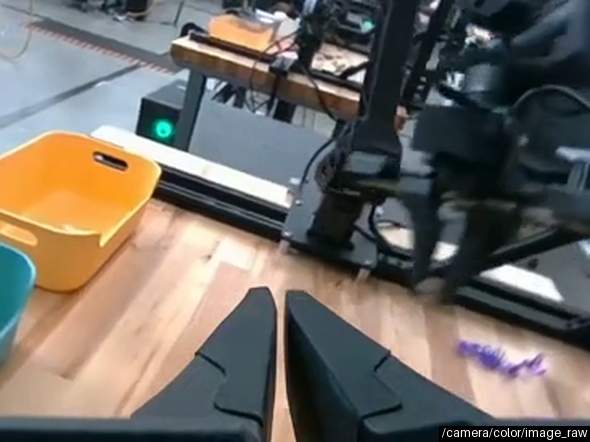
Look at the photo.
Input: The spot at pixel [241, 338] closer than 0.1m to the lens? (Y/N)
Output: Y
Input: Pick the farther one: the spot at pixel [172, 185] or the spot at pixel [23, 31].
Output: spot at pixel [23, 31]
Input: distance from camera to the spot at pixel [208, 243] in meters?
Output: 0.636
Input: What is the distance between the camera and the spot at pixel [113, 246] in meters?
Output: 0.524
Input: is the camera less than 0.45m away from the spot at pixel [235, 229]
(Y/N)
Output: N
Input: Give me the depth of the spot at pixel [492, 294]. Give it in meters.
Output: 0.719
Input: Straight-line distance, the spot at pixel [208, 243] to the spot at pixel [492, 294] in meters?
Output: 0.383
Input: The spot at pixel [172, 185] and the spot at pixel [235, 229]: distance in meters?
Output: 0.110
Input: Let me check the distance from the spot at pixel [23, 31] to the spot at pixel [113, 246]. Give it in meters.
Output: 4.385
